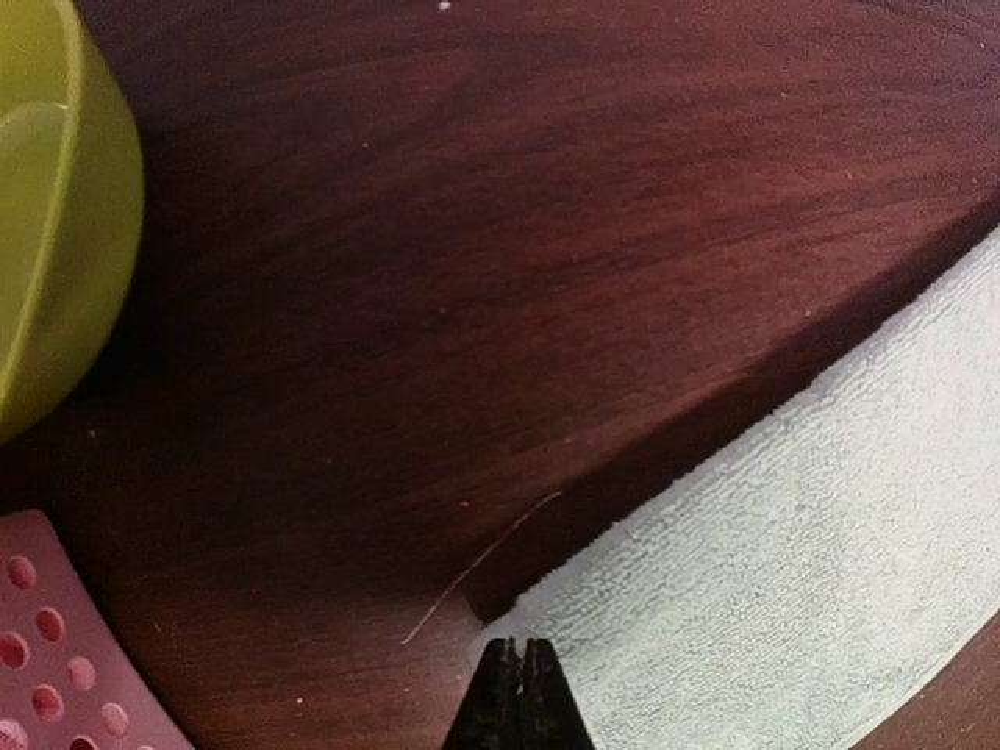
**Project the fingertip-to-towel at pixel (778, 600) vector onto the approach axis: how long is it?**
0.9 inches.

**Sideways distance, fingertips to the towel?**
2.6 inches right.

